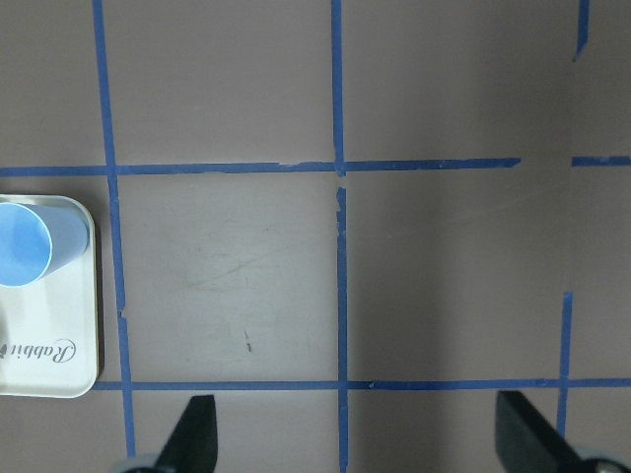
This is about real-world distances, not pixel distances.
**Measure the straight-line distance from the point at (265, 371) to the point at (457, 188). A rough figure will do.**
29 centimeters

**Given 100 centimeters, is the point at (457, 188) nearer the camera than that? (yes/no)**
Yes

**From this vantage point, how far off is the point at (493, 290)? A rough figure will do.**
49 centimeters

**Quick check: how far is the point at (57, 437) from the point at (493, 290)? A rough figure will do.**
52 centimeters

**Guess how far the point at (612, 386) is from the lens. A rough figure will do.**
50 centimeters

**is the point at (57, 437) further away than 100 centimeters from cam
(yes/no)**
No

